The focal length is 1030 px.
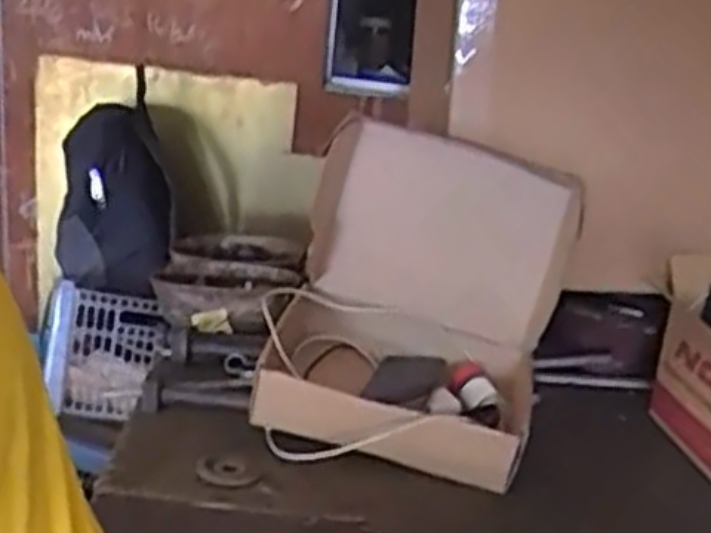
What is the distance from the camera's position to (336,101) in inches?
70.51

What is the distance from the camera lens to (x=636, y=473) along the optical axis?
1.151 m

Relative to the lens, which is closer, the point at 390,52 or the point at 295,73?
the point at 295,73

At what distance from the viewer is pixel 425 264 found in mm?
1168

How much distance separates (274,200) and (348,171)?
0.639 meters

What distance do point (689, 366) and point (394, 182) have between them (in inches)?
15.06

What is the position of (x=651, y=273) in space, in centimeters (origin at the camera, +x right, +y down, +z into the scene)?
(33.8, 0.8, 117.7)

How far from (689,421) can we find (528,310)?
0.212m

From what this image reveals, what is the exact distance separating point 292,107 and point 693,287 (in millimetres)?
844

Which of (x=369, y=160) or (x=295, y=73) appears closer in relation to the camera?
(x=369, y=160)

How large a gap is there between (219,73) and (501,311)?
0.825 meters

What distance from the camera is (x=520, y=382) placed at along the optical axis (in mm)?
1120

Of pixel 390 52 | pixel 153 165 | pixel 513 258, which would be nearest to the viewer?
pixel 513 258

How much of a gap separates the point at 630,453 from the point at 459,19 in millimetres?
523

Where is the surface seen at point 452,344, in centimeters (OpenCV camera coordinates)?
(10.9, 8.8, 115.7)

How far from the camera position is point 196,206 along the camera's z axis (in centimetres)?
183.2

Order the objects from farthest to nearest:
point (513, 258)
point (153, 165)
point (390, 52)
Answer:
point (390, 52)
point (153, 165)
point (513, 258)

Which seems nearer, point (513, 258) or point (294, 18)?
point (513, 258)

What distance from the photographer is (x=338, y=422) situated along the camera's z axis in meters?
1.000

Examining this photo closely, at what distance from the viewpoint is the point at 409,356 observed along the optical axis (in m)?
1.178

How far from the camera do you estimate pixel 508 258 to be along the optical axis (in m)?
1.138

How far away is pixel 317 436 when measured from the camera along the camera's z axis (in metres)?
1.009

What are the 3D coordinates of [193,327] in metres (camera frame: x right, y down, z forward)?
(-0.206, 0.078, 1.301)
